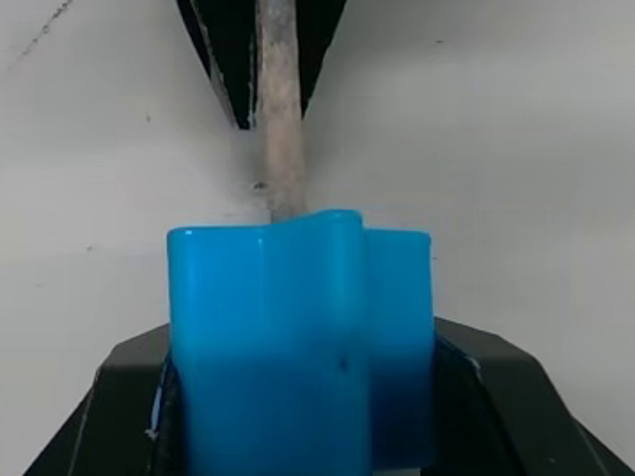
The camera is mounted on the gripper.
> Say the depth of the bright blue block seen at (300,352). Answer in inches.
Around 2.9 inches.
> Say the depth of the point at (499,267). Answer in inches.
Around 4.4 inches.
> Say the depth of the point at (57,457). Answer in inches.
Around 2.5 inches.
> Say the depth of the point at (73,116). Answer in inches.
Around 4.5 inches.
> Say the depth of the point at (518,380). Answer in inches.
Around 2.9 inches.
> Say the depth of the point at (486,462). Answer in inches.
Around 2.7 inches.
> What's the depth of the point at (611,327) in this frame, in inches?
Estimated at 4.4 inches.
